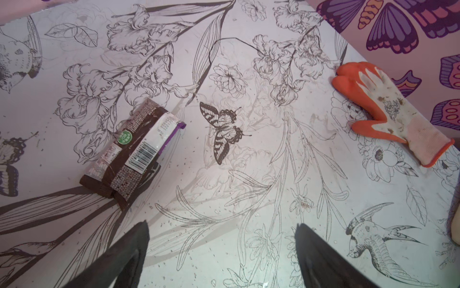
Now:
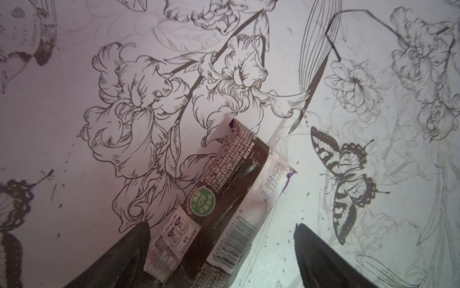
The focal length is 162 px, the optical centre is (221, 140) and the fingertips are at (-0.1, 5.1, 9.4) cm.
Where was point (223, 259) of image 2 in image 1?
[135, 164]
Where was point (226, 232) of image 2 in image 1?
[136, 150]
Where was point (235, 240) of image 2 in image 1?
[142, 154]
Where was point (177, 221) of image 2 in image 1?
[110, 148]
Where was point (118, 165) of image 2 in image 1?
[77, 127]
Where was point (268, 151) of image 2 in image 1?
[166, 112]
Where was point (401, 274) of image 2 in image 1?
[259, 179]
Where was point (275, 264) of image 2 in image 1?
[175, 176]
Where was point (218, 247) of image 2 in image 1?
[132, 157]
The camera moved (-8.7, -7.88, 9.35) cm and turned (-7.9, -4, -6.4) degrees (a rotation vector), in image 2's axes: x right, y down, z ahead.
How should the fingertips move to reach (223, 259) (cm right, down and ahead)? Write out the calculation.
Same point in image 1: (135, 164)
Lens distortion: small
Corrected for the turn = (135, 164) rotated by (7.9, 4, 6.4) degrees = (149, 132)
Disparity in y = 132 - 259 = -127 px
Pixels from centre = 132 - 140 = -8 px
Depth = (focal length * move down - pixels from centre * move ahead) / disparity = (162 * (-7.88) - (-8) * 9.35) / (-127) = (-1276.56 - (-74.8)) / (-127) = -1201.76 / (-127) = 9.5 cm
Right of the camera: about 0.1 cm
Down from the camera: about 6.5 cm
Offset = (right, down, depth) - fingertips = (0.1, 6.5, 9.5) - (-0.1, 5.1, 9.4) = (0.2, 1.4, 0.1) cm
Between the fingers? maybe
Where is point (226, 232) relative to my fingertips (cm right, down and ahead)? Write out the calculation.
Same point in image 1: (136, 150)
Lens distortion: small
Corrected for the turn = (136, 150) rotated by (7.9, 4, 6.4) degrees = (150, 119)
Disparity in y = 119 - 232 = -113 px
Pixels from centre = 119 - 140 = -21 px
Depth = (focal length * move down - pixels from centre * move ahead) / disparity = (162 * (-7.88) - (-21) * 9.35) / (-113) = (-1276.56 - (-196.35)) / (-113) = -1080.21 / (-113) = 9.6 cm
Right of the camera: about 0.3 cm
Down from the camera: about 5.1 cm
Offset = (right, down, depth) - fingertips = (0.3, 5.1, 9.6) - (-0.1, 5.1, 9.4) = (0.4, 0.0, 0.2) cm
Between the fingers? yes
